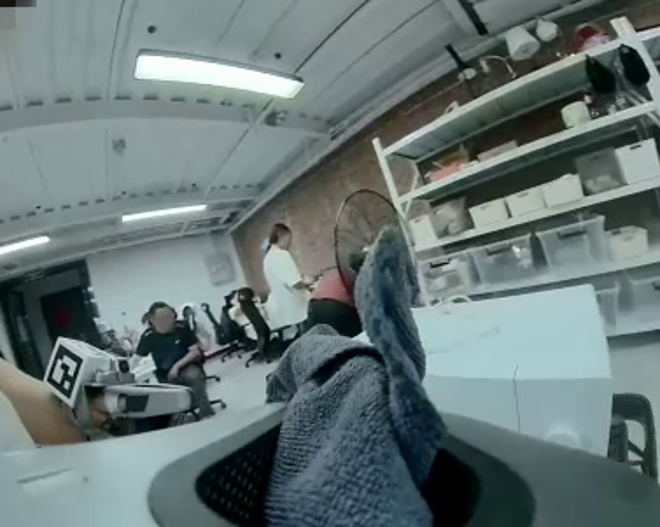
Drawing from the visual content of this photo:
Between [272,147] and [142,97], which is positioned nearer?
[142,97]

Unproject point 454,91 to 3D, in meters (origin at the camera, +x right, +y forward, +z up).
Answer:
(1.156, 2.094, 1.641)

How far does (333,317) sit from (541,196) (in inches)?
60.89

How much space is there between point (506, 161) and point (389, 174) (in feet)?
3.040

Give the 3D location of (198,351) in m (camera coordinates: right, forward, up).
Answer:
(-1.272, 2.339, -0.835)

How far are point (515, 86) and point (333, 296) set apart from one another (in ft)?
5.989

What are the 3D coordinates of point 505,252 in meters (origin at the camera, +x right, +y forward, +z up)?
(1.182, 1.569, 0.077)

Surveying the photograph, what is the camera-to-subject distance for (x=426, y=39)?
1.975 meters

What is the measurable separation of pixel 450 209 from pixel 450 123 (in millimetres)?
659

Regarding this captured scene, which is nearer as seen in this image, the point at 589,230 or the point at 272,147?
the point at 589,230

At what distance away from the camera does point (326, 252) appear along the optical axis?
3.744m

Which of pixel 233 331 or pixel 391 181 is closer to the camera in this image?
pixel 391 181

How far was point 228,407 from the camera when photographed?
2.481m

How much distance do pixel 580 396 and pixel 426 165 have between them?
2622mm

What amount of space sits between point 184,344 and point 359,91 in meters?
3.249

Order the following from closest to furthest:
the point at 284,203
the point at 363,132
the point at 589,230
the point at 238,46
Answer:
1. the point at 589,230
2. the point at 238,46
3. the point at 363,132
4. the point at 284,203

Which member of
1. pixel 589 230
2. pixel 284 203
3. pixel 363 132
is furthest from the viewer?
pixel 284 203

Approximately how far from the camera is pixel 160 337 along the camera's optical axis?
217.6cm

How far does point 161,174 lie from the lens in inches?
120.63

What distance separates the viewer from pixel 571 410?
16.7 centimetres

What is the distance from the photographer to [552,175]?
64.44 inches

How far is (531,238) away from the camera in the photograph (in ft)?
4.757

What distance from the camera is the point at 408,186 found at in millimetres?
2604
